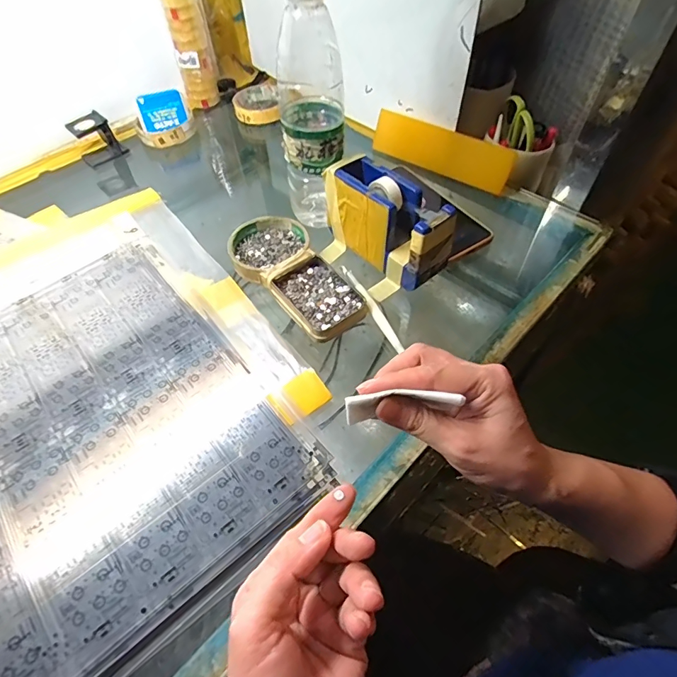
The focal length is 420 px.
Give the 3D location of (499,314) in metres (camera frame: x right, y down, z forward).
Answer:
(0.236, -0.035, 0.619)

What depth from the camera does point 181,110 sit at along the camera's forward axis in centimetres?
60.9

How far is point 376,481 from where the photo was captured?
317 mm

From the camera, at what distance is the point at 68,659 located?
24.9 centimetres

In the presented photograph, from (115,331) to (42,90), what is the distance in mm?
440

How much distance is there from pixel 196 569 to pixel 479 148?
51.8cm

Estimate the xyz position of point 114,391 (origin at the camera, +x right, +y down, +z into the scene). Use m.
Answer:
(-0.184, 0.044, 0.347)

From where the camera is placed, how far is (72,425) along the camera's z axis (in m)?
0.33

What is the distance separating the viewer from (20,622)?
25.8 cm

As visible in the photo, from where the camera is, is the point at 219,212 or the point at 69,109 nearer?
the point at 69,109

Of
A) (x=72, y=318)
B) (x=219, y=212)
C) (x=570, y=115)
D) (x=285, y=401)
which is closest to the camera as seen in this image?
(x=285, y=401)

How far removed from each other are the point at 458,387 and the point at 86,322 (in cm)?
34.2

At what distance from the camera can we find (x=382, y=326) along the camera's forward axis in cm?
39.1

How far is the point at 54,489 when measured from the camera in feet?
0.99

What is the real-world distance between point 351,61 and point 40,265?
18.52 inches

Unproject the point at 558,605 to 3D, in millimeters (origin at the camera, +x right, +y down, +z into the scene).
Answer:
(227, 275, 436)

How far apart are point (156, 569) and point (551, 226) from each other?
0.54 m

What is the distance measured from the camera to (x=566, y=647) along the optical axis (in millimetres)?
382

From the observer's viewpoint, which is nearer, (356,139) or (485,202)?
(485,202)

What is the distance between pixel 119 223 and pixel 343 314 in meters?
0.29

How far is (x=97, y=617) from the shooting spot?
26.0 cm

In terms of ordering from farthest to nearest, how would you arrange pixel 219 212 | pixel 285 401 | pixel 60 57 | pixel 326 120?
pixel 219 212, pixel 60 57, pixel 326 120, pixel 285 401

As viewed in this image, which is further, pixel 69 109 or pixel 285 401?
pixel 69 109
